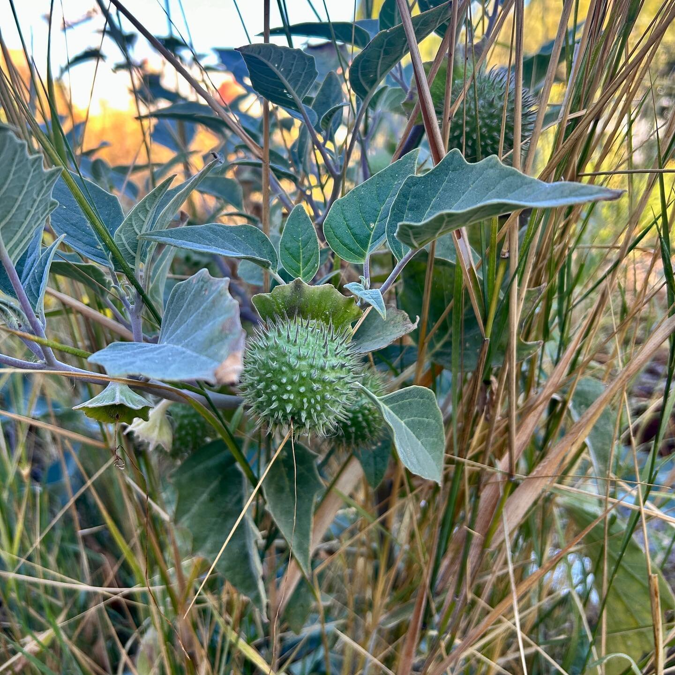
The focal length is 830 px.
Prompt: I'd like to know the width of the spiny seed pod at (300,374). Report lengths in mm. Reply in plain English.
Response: roughly 39 mm

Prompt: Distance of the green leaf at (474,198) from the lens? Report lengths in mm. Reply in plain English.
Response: The camera is 251 mm from the green leaf at (474,198).

